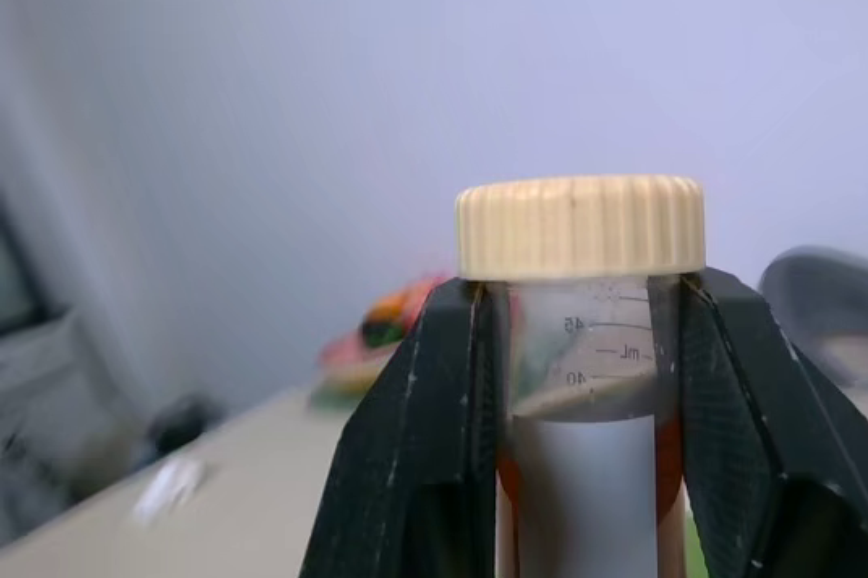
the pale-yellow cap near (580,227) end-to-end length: 0.03 m
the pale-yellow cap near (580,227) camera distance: 0.08 m
